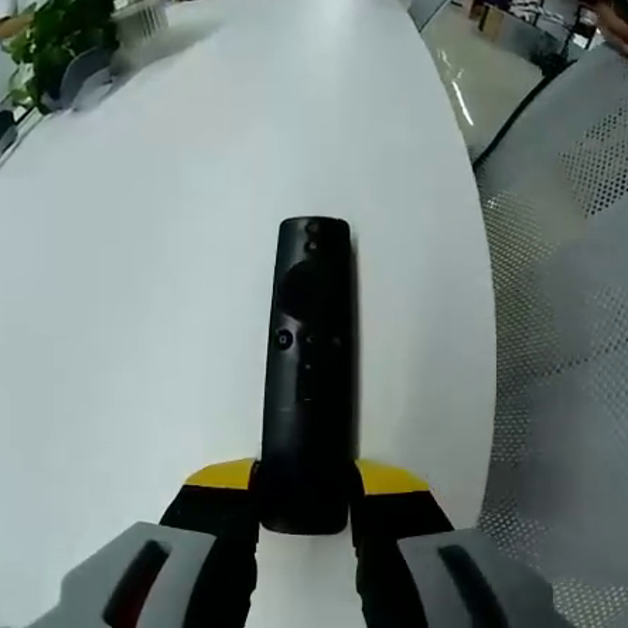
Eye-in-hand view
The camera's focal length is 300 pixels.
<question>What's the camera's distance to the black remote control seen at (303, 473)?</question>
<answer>10.0 centimetres.</answer>
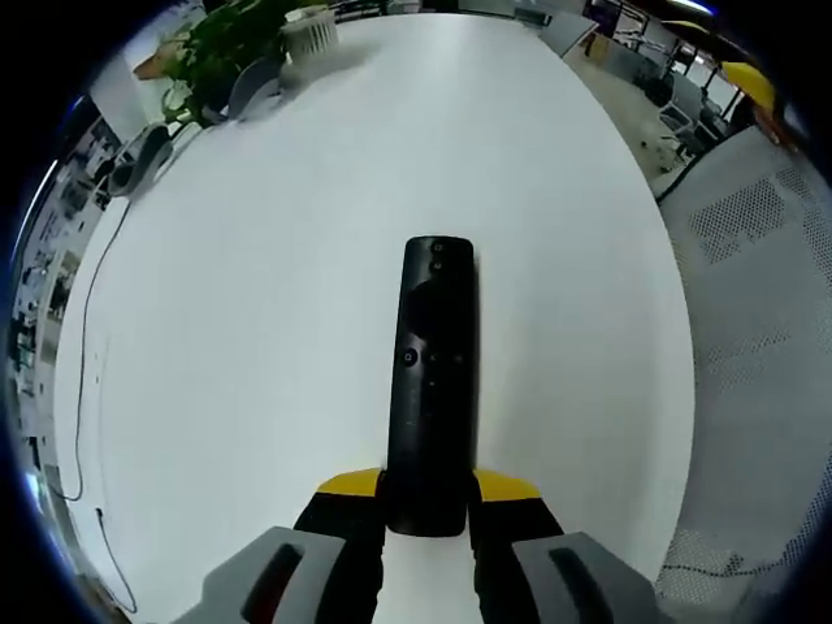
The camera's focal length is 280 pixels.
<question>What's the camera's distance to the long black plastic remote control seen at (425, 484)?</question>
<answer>10.1 centimetres.</answer>
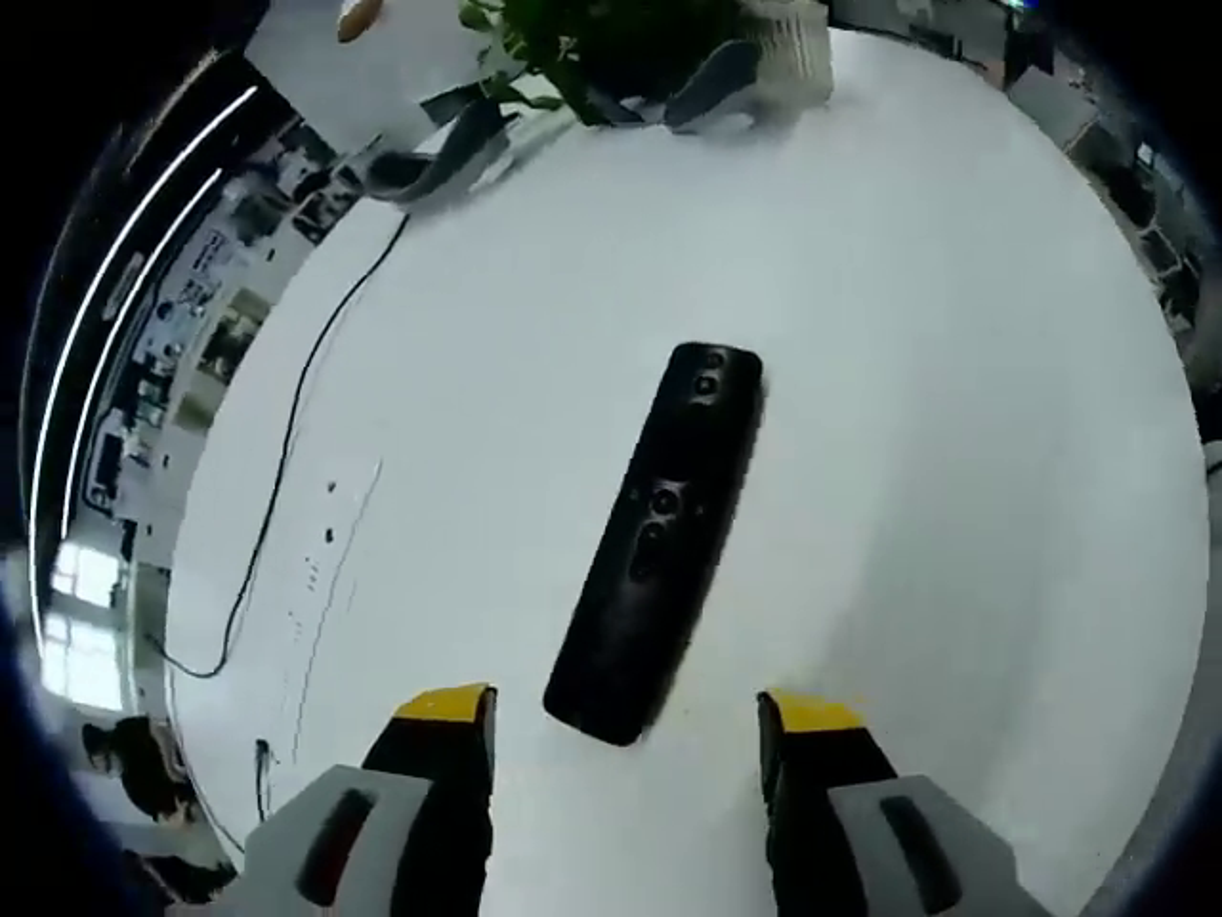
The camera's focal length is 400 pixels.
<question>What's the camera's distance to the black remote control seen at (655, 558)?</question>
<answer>13.1 centimetres.</answer>
